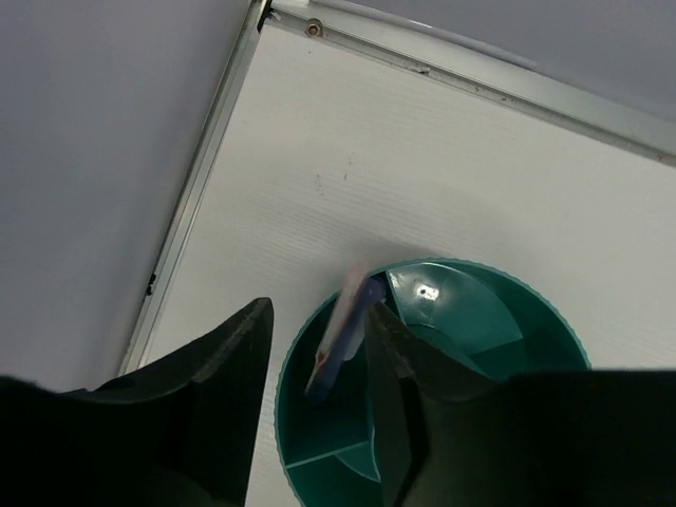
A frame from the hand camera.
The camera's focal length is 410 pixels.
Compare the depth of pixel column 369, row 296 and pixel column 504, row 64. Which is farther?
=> Pixel column 504, row 64
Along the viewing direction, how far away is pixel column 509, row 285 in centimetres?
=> Roughly 20.1 cm
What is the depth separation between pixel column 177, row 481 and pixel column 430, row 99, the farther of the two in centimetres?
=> Roughly 21.7 cm
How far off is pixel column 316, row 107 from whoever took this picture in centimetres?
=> Roughly 28.5 cm
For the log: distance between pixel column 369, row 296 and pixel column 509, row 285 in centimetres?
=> Roughly 7.1 cm
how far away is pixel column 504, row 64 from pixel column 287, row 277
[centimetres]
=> Roughly 21.6 cm
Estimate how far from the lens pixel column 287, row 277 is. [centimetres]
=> Roughly 28.7 cm
